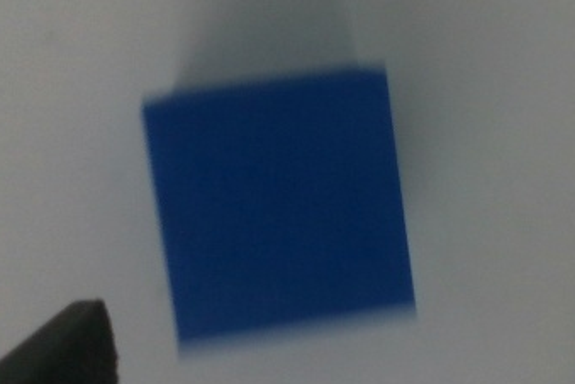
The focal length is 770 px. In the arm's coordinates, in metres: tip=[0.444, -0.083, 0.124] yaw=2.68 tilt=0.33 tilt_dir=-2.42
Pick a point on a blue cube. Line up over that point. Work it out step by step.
Blue cube: pixel (272, 150)
Where the gripper would land: (321, 287)
Error right in the image ≈ -0.010 m
Error up in the image ≈ 0.031 m
Image right, in the arm's axes = (cos(yaw), sin(yaw)) = (cos(2.68), sin(2.68)) = (-0.895, 0.445)
Image up, in the arm's axes = (-sin(yaw), cos(yaw)) = (-0.445, -0.895)
Move = error right * image right + error up * image up = -0.010 * (-0.895, 0.445) + 0.031 * (-0.445, -0.895) = (-0.005, -0.032) m
Target = tip + move = (0.444, -0.083) + (-0.005, -0.032) = (0.439, -0.115) m
Distance to move = sqrt((-0.005)^2 + (-0.032)^2) = 0.032 m
Lined up already (within 0.02 m)? 0.032 >= 0.02, so no
